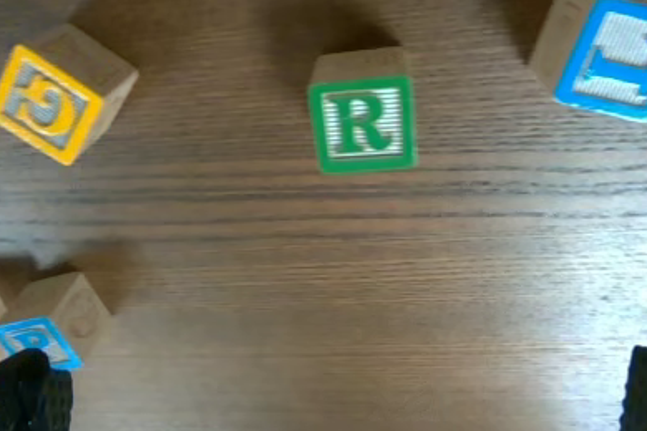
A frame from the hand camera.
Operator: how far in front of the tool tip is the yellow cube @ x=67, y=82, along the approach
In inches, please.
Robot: 3.6 in more.
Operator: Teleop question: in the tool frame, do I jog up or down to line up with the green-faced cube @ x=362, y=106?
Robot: It's up.
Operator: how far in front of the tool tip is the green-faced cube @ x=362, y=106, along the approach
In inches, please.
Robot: 3.4 in more.
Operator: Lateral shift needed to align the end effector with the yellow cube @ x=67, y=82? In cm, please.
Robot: It's 7.8 cm to the left.
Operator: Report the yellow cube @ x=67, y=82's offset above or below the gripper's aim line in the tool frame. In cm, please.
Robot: Move 3.2 cm up.
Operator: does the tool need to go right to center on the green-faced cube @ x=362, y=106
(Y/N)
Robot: Y
